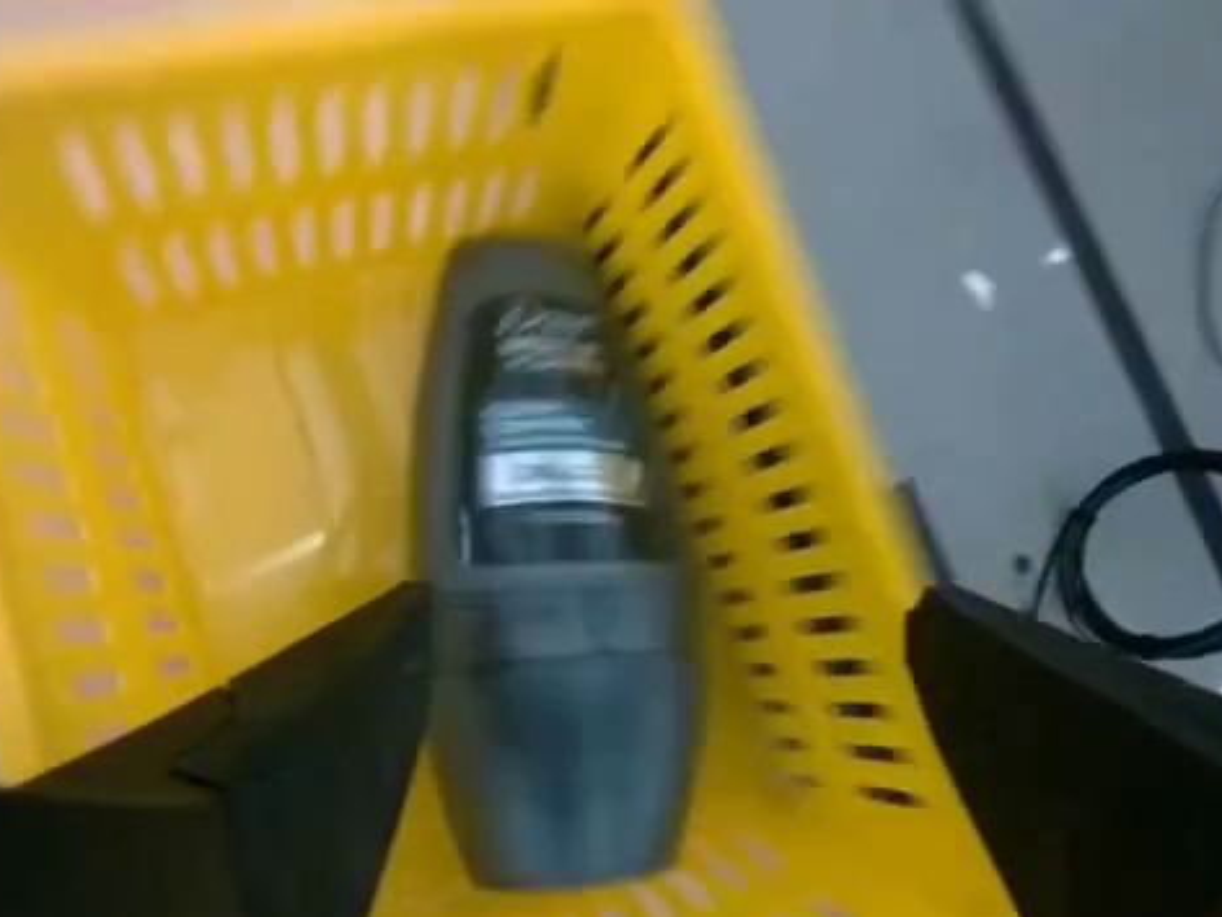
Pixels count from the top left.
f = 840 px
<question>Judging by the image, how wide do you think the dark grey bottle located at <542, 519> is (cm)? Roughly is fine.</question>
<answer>4 centimetres.</answer>
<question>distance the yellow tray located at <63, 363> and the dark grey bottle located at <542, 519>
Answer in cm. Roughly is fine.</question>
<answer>7 centimetres.</answer>
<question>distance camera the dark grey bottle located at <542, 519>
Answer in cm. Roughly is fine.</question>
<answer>12 centimetres.</answer>
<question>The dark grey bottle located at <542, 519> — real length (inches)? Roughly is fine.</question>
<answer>4 inches.</answer>
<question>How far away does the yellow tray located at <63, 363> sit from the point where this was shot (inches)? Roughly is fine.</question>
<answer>5 inches.</answer>
